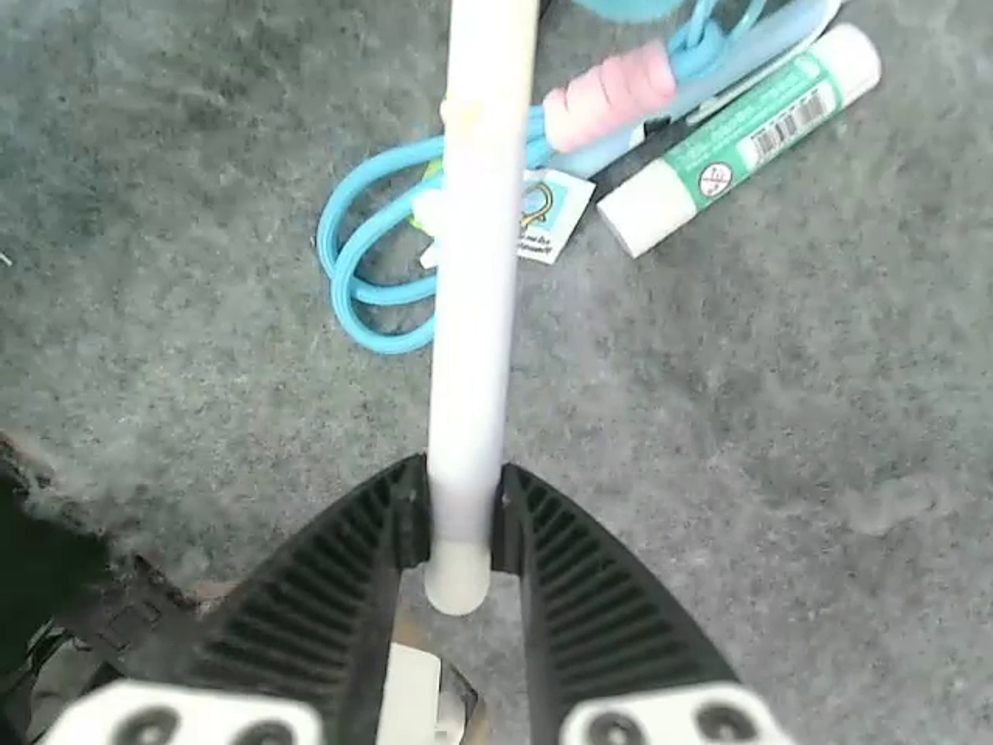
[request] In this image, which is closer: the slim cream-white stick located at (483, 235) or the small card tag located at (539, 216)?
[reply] The slim cream-white stick, I think.
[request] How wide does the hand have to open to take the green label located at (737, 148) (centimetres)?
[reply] roughly 1.8 centimetres
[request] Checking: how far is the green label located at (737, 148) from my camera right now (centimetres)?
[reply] Its depth is about 19.1 centimetres.
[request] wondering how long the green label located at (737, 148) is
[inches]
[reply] 1.8 inches or so.
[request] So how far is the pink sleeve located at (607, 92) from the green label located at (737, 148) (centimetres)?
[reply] Roughly 4.9 centimetres in a straight line.
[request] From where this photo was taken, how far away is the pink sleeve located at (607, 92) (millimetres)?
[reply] 161 millimetres from the camera.
